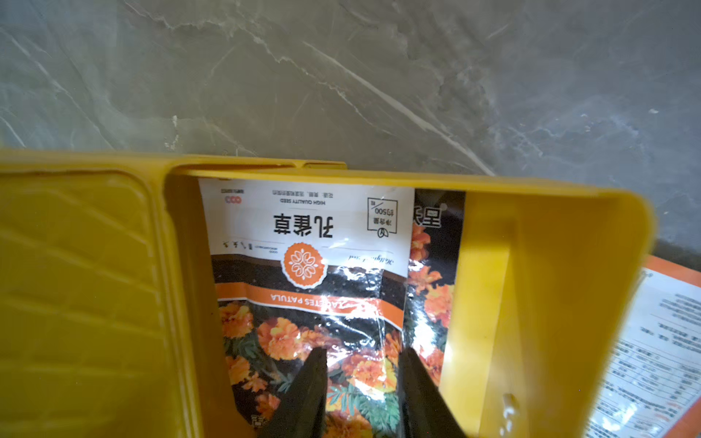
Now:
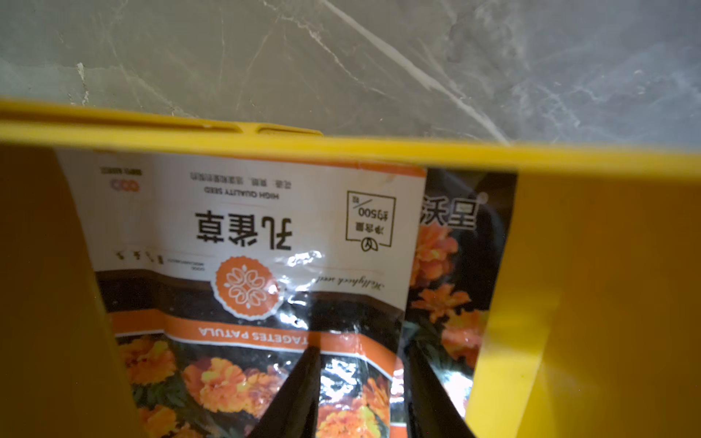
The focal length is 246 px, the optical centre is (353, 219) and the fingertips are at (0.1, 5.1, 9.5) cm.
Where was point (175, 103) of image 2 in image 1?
[239, 142]
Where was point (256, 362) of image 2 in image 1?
[307, 322]
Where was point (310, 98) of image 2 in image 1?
[337, 137]
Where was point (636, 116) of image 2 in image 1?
[586, 148]
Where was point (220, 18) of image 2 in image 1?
[276, 84]
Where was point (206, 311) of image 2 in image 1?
[276, 282]
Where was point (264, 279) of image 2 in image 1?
[314, 258]
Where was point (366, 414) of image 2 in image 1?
[386, 364]
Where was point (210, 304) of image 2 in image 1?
[279, 277]
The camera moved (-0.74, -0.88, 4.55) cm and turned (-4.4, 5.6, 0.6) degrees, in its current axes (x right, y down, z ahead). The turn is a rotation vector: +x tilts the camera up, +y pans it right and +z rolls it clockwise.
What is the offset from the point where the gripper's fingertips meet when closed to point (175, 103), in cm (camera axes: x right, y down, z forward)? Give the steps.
Same point in image 1: (239, 142)
Lens distortion: small
Without the rotation = (239, 142) rotated by (4.4, -5.6, -0.6) degrees = (203, 117)
Parallax in x = 203 - 175 = 28 px
Pixels from centre = 203 - 353 = -150 px
Depth = (focal length * move right - pixels from centre * move ahead) / parallax = (246 * (-0.74) - (-150) * 4.55) / 28 = (-182.04 - (-682.5)) / 28 = 500.46 / 28 = 17.9 cm
Right of the camera ≈ -13.0 cm
Down from the camera ≈ -7.9 cm
From the fingertips = (right, down, depth) - fingertips = (-13.0, -7.9, 17.9) - (0.1, 5.1, 9.5) = (-13.1, -13.0, 8.4) cm
Would the fingertips close on that exact spot? no
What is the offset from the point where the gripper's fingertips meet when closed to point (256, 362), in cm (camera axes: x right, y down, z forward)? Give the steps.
Same point in image 1: (307, 322)
Lens distortion: small
Without the rotation = (307, 322) rotated by (4.4, -5.6, -0.6) degrees = (284, 303)
Parallax in y = 303 - 362 = -59 px
Pixels from centre = 303 - 219 = 84 px
Depth = (focal length * move down - pixels from centre * move ahead) / parallax = (246 * (-0.88) - 84 * 4.55) / (-59) = (-216.48 - 382.2) / (-59) = -598.68 / (-59) = 10.1 cm
Right of the camera ≈ -4.0 cm
Down from the camera ≈ 5.5 cm
From the fingertips = (right, down, depth) - fingertips = (-4.0, 5.5, 10.1) - (0.1, 5.1, 9.5) = (-4.1, 0.4, 0.6) cm
Would the fingertips close on that exact spot? maybe
